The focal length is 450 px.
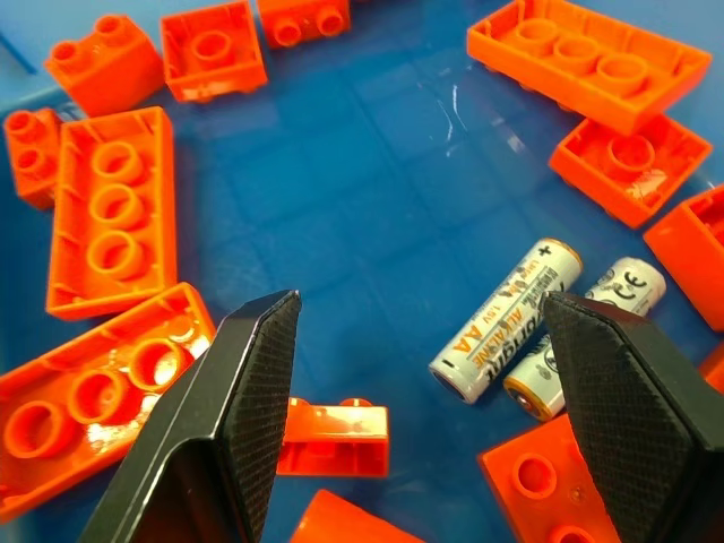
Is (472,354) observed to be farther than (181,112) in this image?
No

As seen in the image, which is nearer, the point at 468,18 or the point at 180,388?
the point at 180,388

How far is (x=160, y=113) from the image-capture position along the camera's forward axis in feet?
0.479

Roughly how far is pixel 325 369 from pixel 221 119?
0.103 m

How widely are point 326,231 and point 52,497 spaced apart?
3.90 inches

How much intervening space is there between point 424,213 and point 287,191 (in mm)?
47

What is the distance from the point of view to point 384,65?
17.5 centimetres

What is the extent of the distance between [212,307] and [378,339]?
5.1cm

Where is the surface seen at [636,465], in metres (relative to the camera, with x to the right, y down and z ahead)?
(0.042, 0.029, 0.066)

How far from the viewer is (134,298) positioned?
0.390ft

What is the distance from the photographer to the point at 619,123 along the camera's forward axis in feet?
0.432

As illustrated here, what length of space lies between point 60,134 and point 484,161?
0.475 ft

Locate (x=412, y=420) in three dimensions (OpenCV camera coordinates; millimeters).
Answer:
(15, 40, 119)

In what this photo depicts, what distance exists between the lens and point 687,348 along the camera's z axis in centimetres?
12.5

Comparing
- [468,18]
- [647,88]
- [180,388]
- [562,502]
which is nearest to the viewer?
[180,388]

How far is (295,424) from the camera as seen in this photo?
0.315 ft

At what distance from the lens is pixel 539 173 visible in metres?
0.151

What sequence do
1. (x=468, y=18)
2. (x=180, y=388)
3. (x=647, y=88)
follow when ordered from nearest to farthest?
1. (x=180, y=388)
2. (x=647, y=88)
3. (x=468, y=18)

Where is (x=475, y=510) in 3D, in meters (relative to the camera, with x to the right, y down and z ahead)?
(0.029, 0.059, 0.109)

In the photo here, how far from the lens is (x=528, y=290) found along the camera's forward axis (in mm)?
121

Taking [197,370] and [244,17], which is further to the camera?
[244,17]

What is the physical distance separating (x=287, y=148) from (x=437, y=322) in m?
0.082

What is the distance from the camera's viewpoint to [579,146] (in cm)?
14.3
